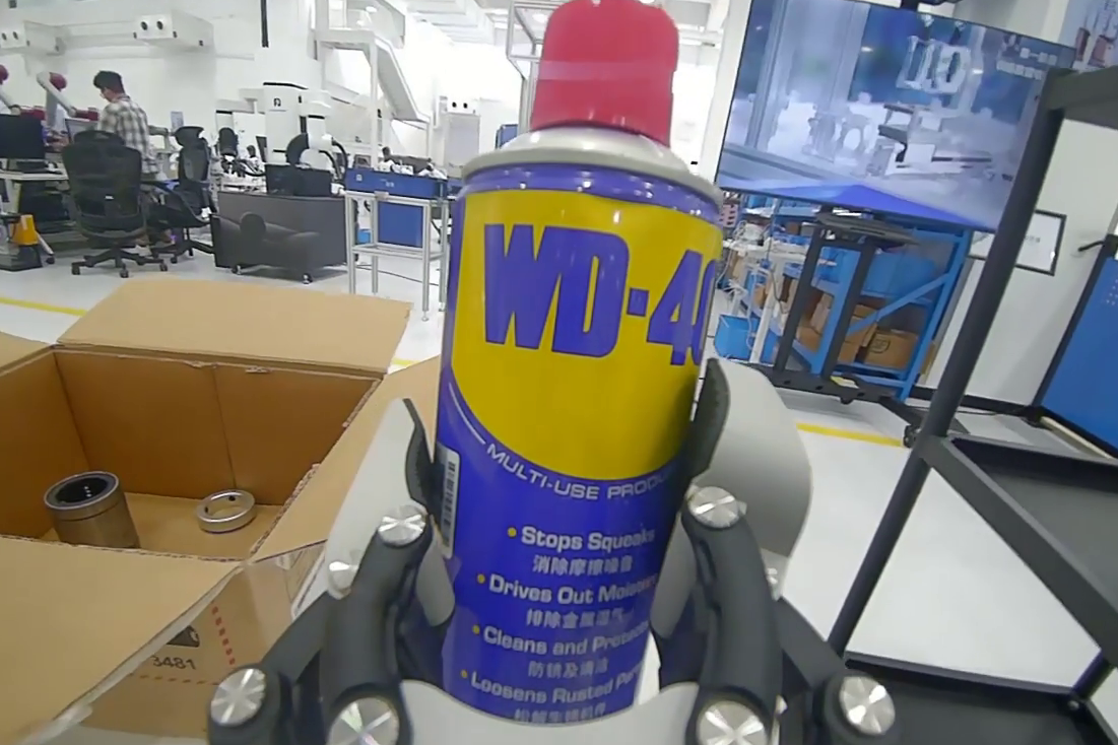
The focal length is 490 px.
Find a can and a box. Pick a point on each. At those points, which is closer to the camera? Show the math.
Can: at (576, 378), depth ≈ 8.6 cm
Box: at (57, 620), depth ≈ 17.6 cm
Depths: 8.6 < 17.6
Closer to the camera: can
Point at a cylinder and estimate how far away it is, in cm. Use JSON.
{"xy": [90, 506], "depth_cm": 35.1}
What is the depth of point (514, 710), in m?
0.10
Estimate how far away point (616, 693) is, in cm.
10.9
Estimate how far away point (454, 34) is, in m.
5.76
